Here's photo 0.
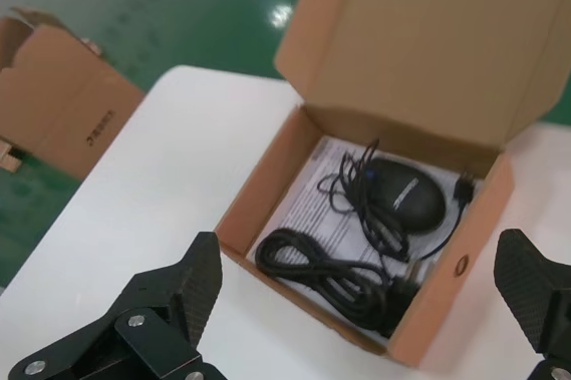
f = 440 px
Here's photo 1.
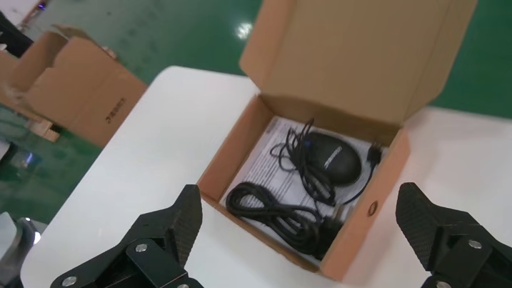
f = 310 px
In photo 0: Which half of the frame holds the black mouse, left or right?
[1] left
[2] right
[2]
